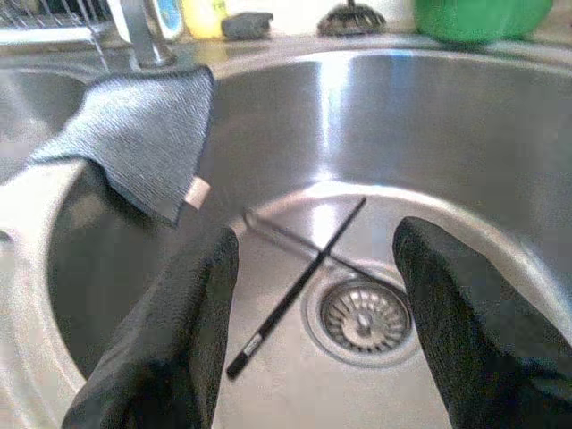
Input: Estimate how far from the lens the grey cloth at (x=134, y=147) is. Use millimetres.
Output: 257mm
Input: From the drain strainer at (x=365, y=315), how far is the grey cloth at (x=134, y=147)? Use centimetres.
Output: 25.2cm
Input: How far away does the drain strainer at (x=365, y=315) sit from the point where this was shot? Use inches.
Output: 13.7in
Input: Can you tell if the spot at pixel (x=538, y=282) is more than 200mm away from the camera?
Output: Yes
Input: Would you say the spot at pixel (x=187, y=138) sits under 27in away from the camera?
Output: Yes
